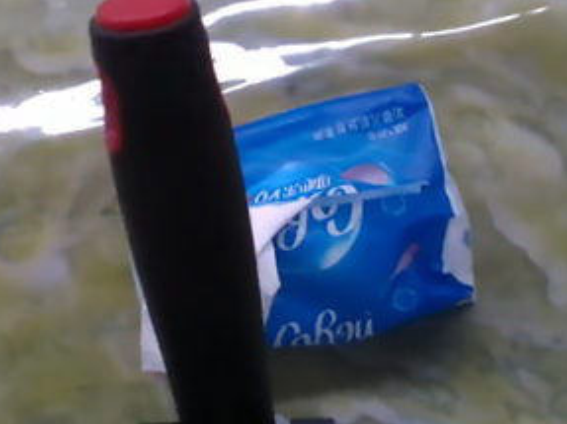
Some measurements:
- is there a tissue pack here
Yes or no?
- yes
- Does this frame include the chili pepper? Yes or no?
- no
